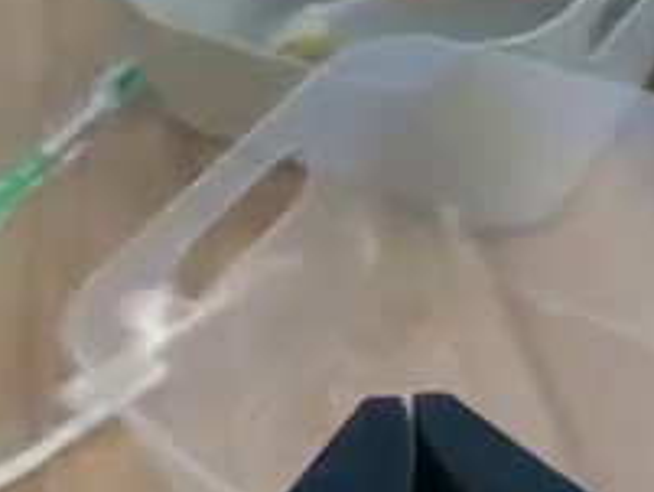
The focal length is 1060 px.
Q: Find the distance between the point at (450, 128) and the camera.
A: around 32.1 centimeters
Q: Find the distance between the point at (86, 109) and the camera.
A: around 44.5 centimeters
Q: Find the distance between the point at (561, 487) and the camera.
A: around 8.2 centimeters
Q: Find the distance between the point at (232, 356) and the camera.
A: around 30.9 centimeters
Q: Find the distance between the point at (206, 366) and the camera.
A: around 29.8 centimeters
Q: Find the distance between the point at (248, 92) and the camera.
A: around 37.4 centimeters
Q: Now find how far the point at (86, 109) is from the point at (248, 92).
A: around 10.3 centimeters
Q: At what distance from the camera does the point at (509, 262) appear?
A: around 34.5 centimeters
